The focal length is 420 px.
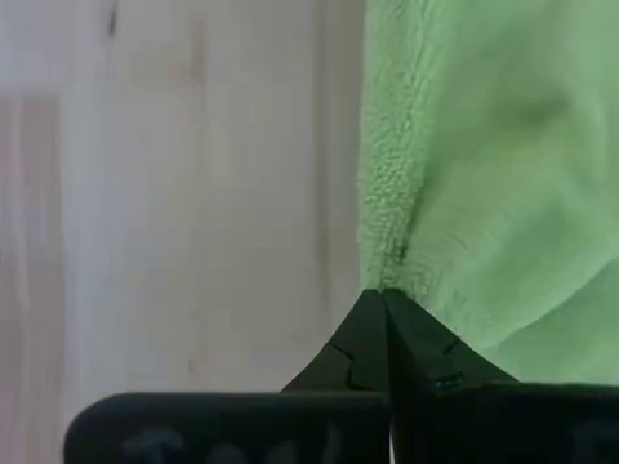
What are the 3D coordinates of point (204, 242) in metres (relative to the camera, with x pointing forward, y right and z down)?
(0.155, -0.038, 0.004)

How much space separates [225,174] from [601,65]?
0.480ft

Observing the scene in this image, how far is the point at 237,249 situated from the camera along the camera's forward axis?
0.15 meters

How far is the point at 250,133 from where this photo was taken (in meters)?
0.15

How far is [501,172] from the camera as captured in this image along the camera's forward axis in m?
0.14

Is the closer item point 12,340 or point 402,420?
point 402,420

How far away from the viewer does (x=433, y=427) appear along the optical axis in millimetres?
61

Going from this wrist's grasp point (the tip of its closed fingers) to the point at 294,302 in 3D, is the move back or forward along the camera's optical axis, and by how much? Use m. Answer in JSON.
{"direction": "forward", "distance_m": 0.045}

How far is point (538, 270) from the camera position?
141 millimetres

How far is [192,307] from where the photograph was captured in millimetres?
154

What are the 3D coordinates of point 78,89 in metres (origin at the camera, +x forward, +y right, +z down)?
(0.157, -0.084, -0.052)

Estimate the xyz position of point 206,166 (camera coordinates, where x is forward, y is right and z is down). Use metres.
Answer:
(0.155, -0.037, -0.024)

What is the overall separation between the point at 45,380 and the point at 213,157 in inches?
3.94

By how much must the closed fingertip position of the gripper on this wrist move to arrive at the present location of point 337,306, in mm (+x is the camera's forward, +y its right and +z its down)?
(45, -7, 8)

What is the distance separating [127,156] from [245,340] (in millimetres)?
80

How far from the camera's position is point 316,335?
153 millimetres

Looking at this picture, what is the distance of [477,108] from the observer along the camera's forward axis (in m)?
0.15

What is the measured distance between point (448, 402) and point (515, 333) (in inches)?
4.10

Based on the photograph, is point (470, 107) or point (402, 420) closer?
point (402, 420)

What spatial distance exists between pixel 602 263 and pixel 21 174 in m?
0.21

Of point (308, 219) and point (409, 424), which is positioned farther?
point (308, 219)

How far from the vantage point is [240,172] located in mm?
155

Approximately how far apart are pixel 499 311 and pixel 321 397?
0.12 meters

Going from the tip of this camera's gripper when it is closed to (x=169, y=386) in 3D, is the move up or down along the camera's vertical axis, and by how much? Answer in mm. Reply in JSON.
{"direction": "down", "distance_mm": 36}

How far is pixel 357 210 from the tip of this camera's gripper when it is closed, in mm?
52
